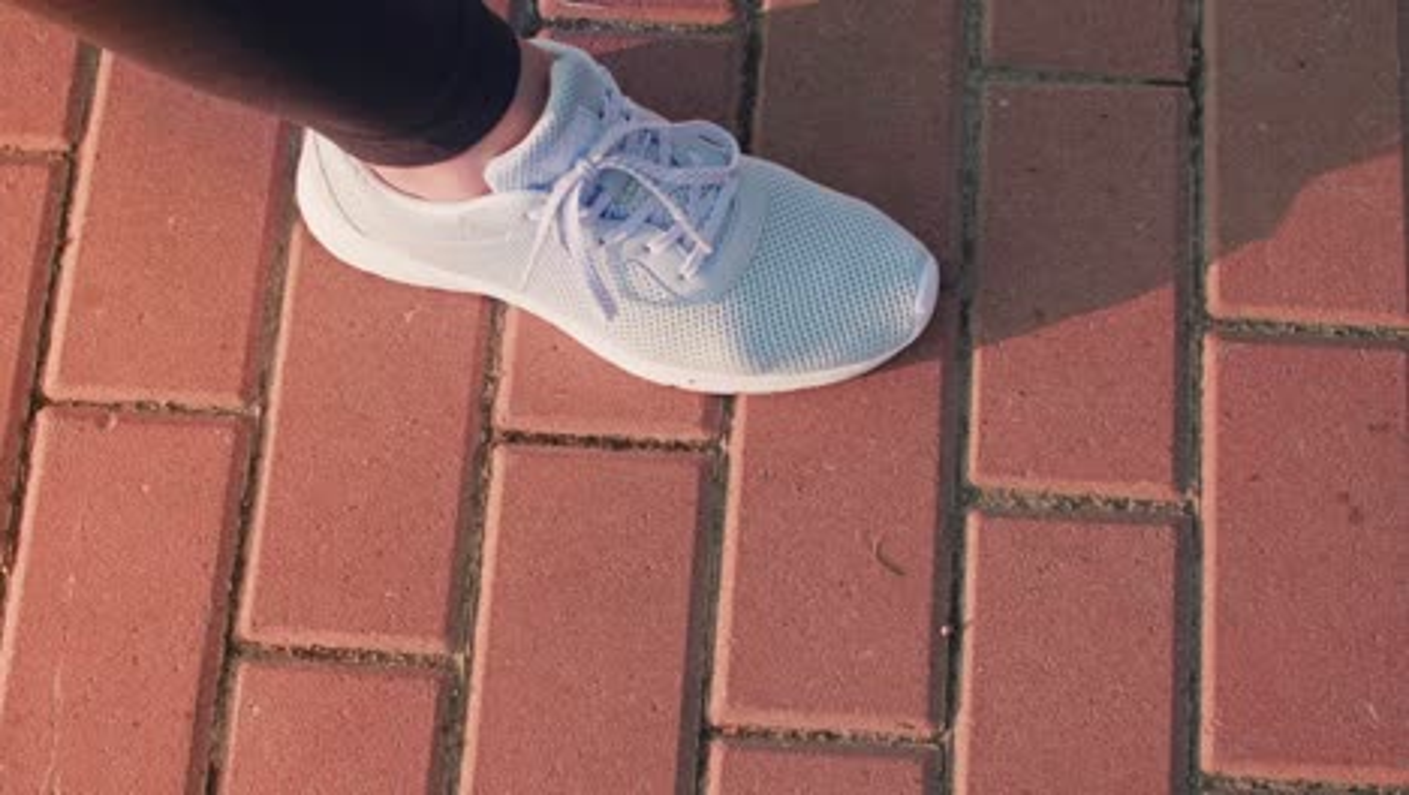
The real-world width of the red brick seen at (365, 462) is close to 8.8 centimeters.
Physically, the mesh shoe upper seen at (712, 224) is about 26.3 centimeters in length.
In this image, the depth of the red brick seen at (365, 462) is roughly 97.2 centimeters.
